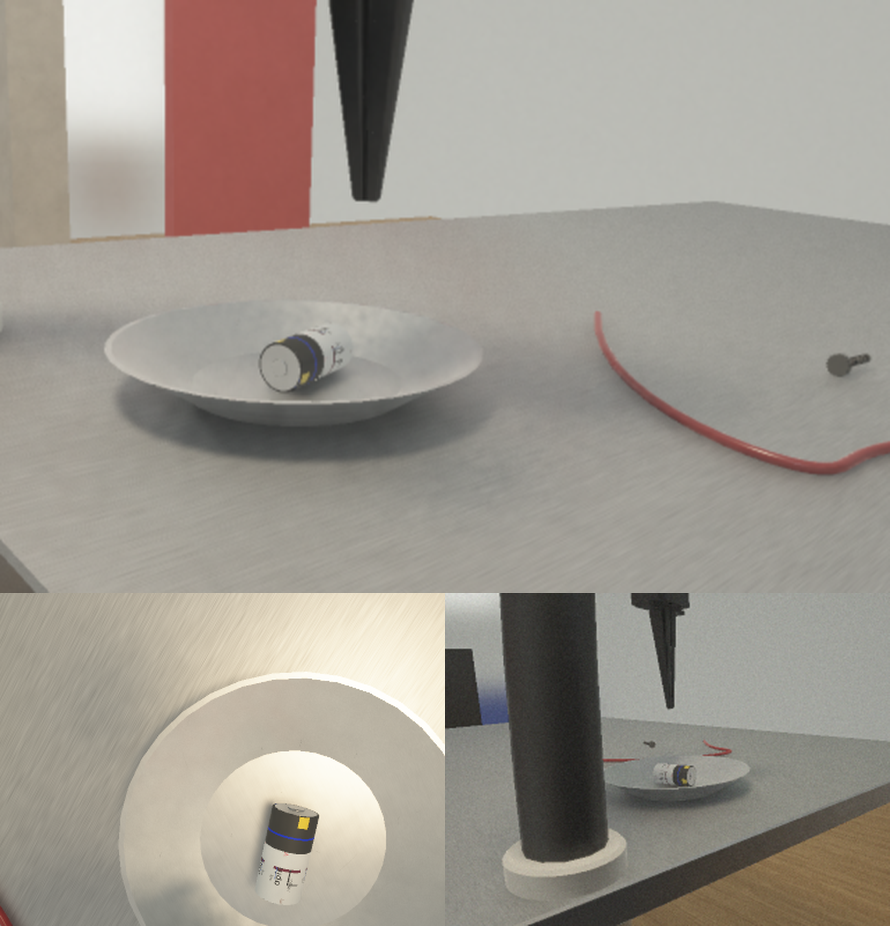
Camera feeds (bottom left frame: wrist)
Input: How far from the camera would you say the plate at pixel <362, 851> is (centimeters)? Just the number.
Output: 23.3
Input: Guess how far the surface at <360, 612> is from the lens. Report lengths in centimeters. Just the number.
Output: 22.3
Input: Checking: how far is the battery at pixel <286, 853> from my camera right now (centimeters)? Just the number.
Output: 21.2
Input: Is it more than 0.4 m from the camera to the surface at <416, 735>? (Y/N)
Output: N
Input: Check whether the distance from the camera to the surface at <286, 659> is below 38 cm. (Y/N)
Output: Y
